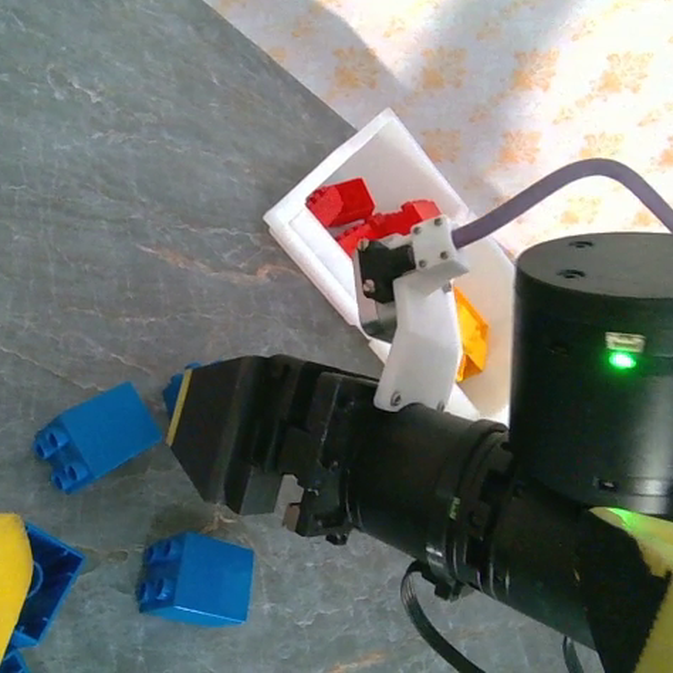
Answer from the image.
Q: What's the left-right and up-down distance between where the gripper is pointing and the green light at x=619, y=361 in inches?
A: right by 2.9; up by 0.4
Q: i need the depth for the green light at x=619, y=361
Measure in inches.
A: 5.0
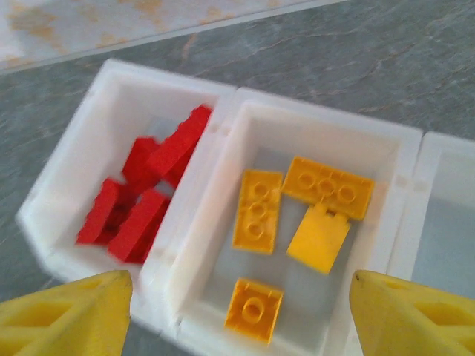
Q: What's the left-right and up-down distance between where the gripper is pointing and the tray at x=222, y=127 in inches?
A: left by 0.5; up by 0.6
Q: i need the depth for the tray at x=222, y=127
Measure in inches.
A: 7.8
